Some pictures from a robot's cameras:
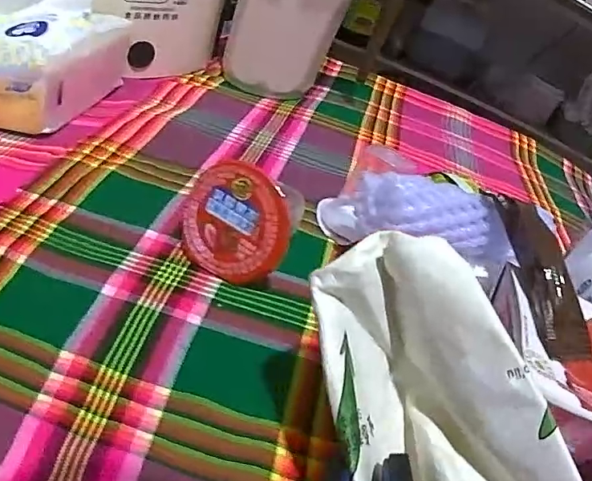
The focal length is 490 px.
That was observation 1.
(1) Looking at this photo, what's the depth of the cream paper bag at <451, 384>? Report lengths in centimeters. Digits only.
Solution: 11.3
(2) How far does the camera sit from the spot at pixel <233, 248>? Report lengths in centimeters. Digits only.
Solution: 18.8
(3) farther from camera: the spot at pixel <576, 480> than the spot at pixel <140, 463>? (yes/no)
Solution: No.
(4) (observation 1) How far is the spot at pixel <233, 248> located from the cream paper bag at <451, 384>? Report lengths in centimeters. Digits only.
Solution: 10.2
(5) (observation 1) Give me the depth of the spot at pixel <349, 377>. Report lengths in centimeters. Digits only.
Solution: 11.4
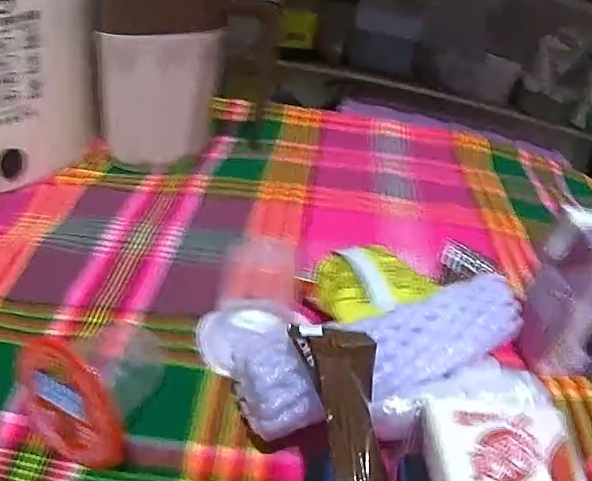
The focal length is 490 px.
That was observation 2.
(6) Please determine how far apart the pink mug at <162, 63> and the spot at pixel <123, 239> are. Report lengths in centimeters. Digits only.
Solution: 11.0
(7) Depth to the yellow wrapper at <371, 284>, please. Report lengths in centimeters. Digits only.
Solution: 19.4
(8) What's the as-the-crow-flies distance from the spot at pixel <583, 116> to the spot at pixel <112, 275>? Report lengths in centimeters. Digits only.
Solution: 116.6
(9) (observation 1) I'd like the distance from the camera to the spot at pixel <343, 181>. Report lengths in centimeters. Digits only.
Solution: 28.5
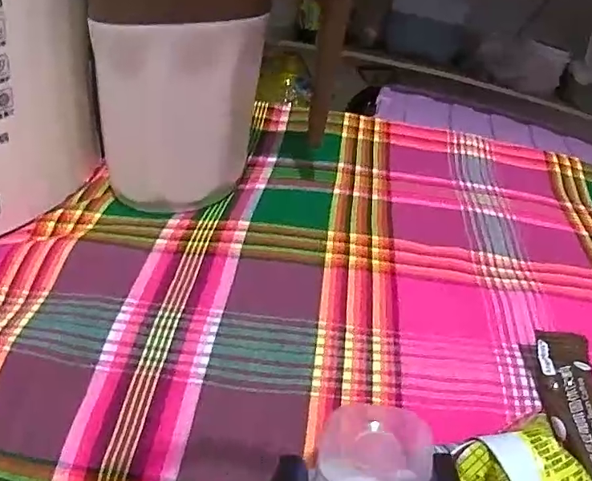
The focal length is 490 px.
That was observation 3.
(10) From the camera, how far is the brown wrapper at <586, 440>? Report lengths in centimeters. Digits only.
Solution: 13.3
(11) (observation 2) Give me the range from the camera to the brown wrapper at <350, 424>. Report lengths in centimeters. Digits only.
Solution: 11.5
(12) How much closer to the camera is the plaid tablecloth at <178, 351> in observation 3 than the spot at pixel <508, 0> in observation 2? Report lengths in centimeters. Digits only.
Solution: 91.3
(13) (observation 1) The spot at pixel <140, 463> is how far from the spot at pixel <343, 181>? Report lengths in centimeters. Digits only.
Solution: 20.1
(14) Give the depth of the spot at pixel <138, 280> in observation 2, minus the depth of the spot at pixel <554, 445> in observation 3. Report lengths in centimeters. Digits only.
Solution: 11.3
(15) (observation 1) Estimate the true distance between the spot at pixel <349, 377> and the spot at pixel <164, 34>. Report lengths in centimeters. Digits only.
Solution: 30.9
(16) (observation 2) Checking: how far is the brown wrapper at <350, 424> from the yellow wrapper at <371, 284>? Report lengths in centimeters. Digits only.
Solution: 8.5
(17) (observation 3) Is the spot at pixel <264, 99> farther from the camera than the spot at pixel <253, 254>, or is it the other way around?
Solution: spot at pixel <264, 99>
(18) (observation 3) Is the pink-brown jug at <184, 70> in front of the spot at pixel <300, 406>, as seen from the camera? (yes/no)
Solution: No.
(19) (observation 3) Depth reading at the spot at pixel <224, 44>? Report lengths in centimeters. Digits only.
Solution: 19.5
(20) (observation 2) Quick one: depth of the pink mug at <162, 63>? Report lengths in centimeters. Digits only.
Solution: 28.1
